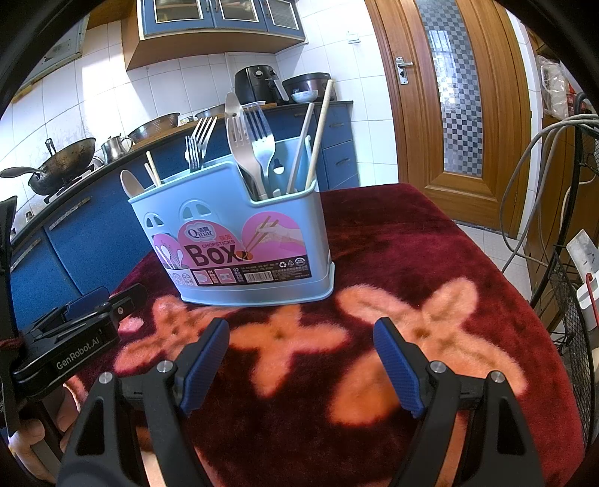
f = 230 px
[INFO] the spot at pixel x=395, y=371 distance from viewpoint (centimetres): 8
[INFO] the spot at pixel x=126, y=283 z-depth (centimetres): 33
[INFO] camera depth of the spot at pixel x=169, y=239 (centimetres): 20
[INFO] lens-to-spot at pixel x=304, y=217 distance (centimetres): 17
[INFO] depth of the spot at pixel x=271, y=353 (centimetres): 17
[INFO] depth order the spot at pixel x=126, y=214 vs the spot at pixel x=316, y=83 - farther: spot at pixel x=316, y=83
